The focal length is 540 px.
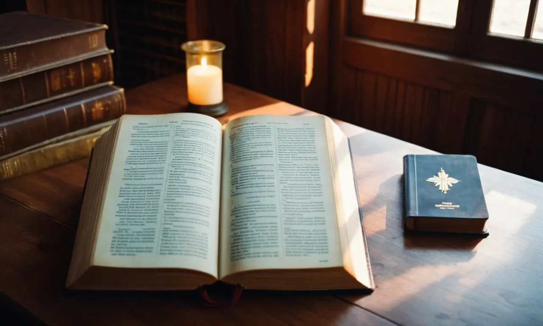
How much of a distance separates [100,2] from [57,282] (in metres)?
1.84

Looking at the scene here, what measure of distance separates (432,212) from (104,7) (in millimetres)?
1997

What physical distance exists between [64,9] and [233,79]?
0.74 m

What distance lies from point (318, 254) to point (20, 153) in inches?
25.8

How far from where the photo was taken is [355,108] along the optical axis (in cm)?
203

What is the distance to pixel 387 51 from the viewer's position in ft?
6.01

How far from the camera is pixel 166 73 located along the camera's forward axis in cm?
239

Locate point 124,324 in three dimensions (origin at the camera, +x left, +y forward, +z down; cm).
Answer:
(20, 72, 22)

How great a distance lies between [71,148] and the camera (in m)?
1.14

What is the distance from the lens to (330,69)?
6.62ft

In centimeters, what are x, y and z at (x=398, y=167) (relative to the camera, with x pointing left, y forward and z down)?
(-26, 110, 1)

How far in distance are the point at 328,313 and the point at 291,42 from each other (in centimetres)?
134

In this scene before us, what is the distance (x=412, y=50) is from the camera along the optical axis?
179 cm

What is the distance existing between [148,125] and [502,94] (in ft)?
3.67

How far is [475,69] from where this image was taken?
164cm

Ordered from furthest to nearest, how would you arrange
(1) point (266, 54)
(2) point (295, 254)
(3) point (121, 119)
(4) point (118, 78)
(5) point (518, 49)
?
(4) point (118, 78)
(1) point (266, 54)
(5) point (518, 49)
(3) point (121, 119)
(2) point (295, 254)

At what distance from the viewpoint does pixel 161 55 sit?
2350 mm

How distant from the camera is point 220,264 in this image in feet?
2.45

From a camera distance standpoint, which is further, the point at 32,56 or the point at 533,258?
the point at 32,56

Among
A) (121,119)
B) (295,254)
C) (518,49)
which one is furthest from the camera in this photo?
(518,49)

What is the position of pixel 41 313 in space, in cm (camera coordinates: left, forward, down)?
(31, 74, 21)

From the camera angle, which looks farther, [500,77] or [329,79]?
[329,79]

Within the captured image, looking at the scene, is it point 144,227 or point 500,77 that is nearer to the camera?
point 144,227
